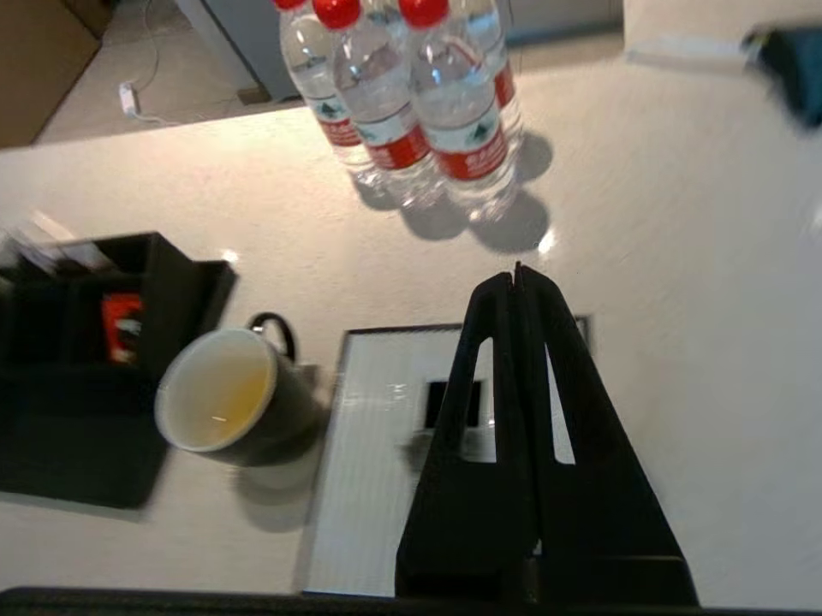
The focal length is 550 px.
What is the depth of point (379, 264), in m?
0.514
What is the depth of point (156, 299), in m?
0.475
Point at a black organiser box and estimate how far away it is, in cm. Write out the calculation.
Pixel: (50, 437)
Edges: (19, 492), (122, 236)
Span in pixels = √((122 − 19)² + (492 − 236)²) = 276 px
Real span ≈ 25.6 cm
Distance = focal length × real span / span in pixels = 550 × 25.6 / 276 = 51.0 cm
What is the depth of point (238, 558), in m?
0.419
